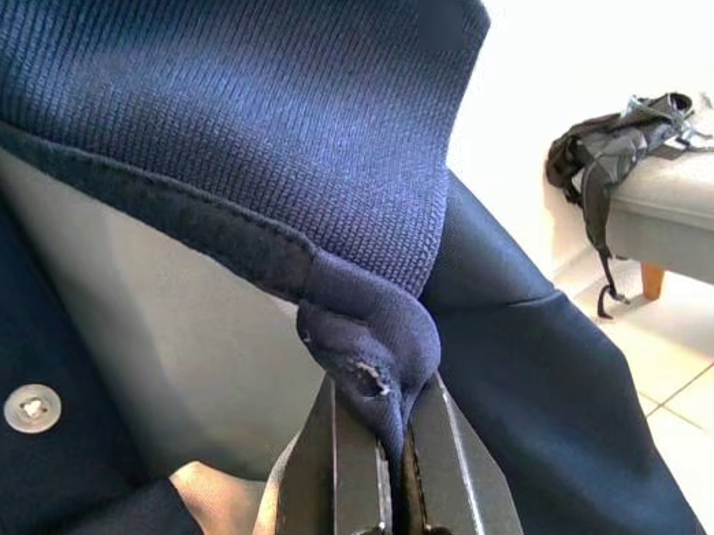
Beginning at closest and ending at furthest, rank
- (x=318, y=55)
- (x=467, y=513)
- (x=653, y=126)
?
(x=467, y=513) < (x=318, y=55) < (x=653, y=126)

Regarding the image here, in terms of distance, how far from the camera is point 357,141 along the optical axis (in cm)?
8.6

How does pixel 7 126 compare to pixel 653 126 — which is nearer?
pixel 7 126

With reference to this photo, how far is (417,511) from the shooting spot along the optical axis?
0.066m

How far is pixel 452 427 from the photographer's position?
74 mm

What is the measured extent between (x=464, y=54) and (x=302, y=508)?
7.7 cm

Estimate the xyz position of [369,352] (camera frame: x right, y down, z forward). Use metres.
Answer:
(0.002, 0.011, 0.073)

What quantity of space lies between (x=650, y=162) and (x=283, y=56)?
3.305ft

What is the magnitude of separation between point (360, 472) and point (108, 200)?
1.92 inches

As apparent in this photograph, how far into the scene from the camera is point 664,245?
925mm

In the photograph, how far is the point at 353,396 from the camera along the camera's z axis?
0.239ft

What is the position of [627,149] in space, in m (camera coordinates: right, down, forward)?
(0.446, -0.194, 0.944)

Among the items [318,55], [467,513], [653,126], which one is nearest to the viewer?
[467,513]

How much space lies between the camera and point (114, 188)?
7.2 centimetres

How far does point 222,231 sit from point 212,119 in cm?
1.6

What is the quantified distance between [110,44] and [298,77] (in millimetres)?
27

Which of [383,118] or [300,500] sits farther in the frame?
[383,118]

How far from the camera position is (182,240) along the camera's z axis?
0.074 meters

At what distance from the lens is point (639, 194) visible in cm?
93.3

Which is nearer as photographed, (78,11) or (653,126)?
(78,11)

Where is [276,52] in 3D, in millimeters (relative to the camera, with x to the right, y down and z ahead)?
(-12, -33, 86)

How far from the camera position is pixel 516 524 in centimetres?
6.6
